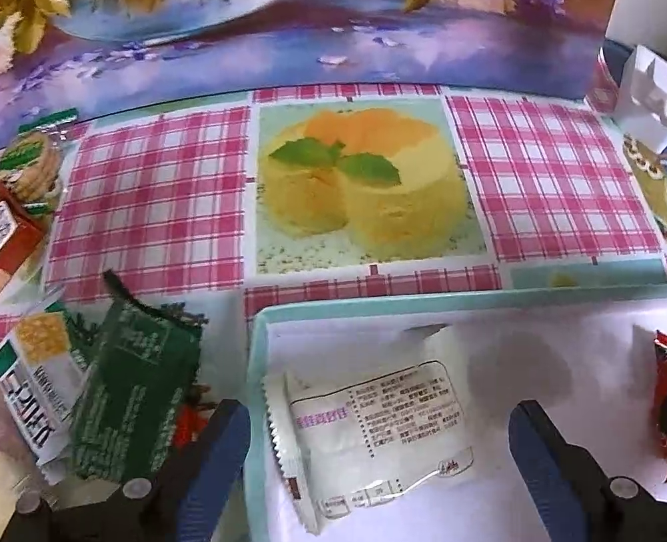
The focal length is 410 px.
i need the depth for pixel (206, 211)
210mm

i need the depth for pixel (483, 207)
209mm

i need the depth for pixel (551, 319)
178mm

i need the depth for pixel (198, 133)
234mm

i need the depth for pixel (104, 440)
126mm

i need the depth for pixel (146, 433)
141mm

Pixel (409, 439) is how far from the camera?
142mm

